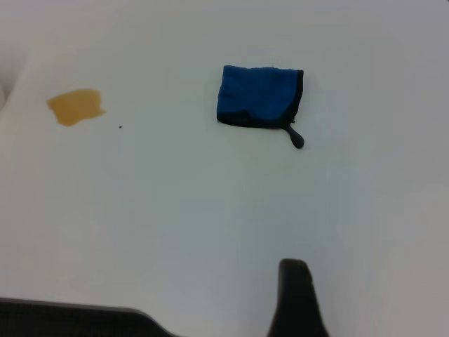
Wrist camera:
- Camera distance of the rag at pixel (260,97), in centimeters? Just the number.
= 60.8
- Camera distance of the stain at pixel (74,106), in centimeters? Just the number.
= 61.5
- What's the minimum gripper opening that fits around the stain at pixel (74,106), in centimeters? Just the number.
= 6.8
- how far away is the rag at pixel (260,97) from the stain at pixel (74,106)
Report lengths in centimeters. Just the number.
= 26.7
